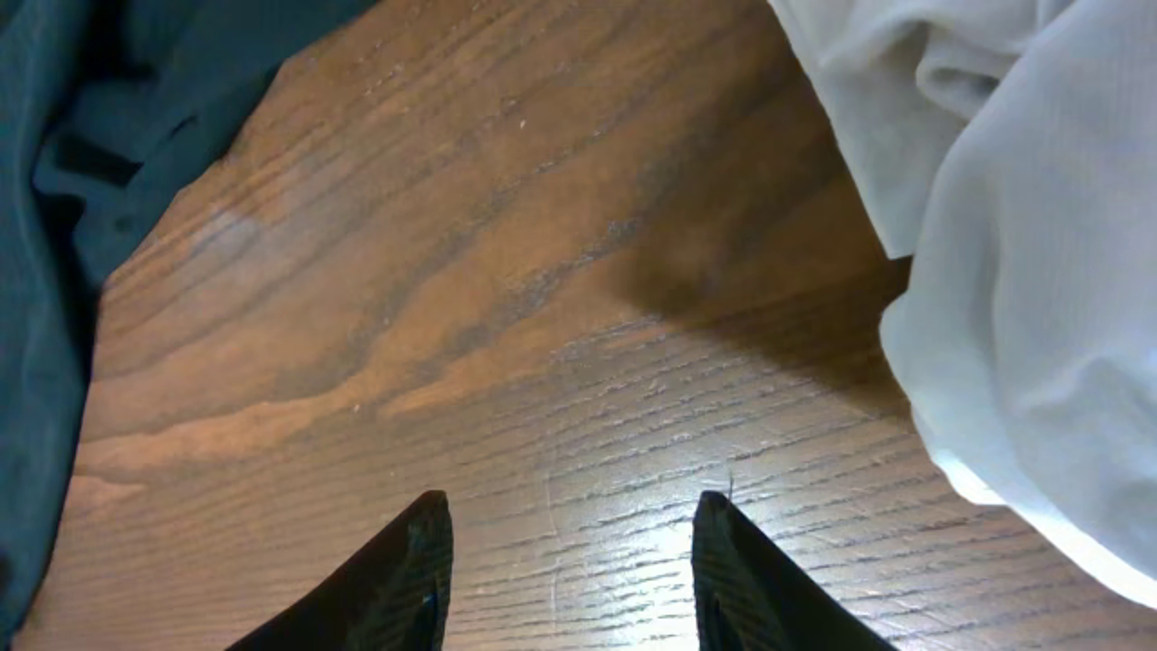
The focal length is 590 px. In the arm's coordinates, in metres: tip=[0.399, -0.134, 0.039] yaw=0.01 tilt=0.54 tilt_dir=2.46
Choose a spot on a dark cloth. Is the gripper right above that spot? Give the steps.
Dark cloth: at (134, 75)
Going straight down, the gripper lands at: (661, 452)
Offset right in the image ≈ -0.192 m
Offset up in the image ≈ 0.110 m
Image right, in the arm's axes = (cos(yaw), sin(yaw)) = (cos(0.01), sin(0.01)) = (1.000, 0.010)
Image up, in the arm's axes = (-sin(yaw), cos(yaw)) = (-0.010, 1.000)
Move = offset right · image right + offset up · image up = -0.192 · (1.000, 0.010) + 0.110 · (-0.010, 1.000) = (-0.193, 0.108) m
Goal = tip + move = (0.399, -0.134) + (-0.193, 0.108) = (0.206, -0.026) m
Distance to move = √((-0.193)² + 0.108²) = 0.221 m
Lined up (within 0.02 m)? 0.221 ≥ 0.02, so no
